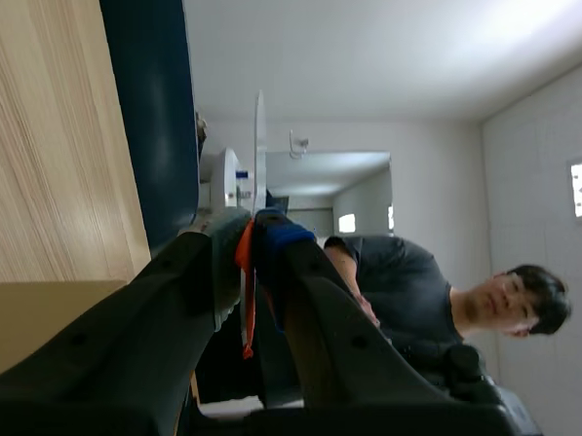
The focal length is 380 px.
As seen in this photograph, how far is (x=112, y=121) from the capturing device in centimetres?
44.0

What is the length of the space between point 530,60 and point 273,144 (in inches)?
60.80

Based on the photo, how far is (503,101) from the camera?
92.54 inches

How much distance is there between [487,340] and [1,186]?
9.683ft

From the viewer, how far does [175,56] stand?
52.0 centimetres

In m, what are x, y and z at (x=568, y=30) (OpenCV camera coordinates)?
(1.187, -0.802, 1.602)

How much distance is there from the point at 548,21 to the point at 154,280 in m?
2.00

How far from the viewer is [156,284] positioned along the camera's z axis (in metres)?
0.08

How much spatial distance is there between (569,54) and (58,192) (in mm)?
2253

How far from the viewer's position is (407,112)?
2520 mm

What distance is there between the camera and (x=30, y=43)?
0.28 m

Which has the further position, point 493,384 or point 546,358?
point 546,358

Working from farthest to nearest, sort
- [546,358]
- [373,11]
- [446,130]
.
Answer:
[446,130]
[546,358]
[373,11]

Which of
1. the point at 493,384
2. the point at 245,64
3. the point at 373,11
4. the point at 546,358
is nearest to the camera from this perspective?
the point at 493,384

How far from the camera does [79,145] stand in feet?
1.17

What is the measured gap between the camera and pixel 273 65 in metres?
1.89

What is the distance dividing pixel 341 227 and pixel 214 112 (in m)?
1.50

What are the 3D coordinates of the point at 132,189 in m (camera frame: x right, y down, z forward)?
(-0.211, -0.038, 0.502)

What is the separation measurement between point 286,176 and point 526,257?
1.70 m

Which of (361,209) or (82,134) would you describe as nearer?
(82,134)

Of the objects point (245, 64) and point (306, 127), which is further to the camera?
point (306, 127)

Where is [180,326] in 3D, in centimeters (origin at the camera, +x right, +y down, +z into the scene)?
(-2.4, 2.4, 8.3)

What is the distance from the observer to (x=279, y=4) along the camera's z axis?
55.93 inches
